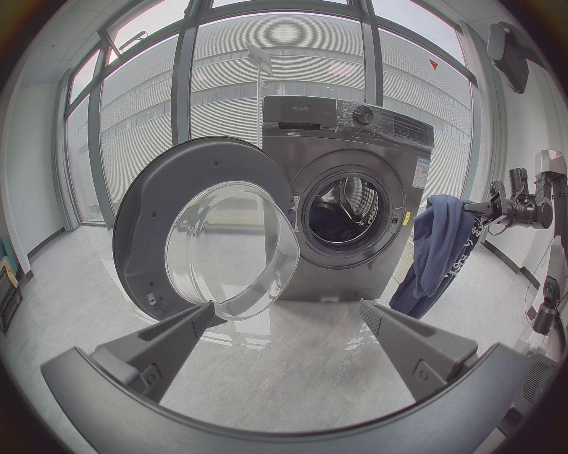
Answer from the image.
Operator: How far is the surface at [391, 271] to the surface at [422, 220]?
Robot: Somewhere around 43.8 centimeters.
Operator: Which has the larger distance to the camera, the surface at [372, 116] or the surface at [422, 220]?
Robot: It would be the surface at [372, 116].
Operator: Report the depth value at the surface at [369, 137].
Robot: Roughly 37.8 centimeters from the viewpoint.
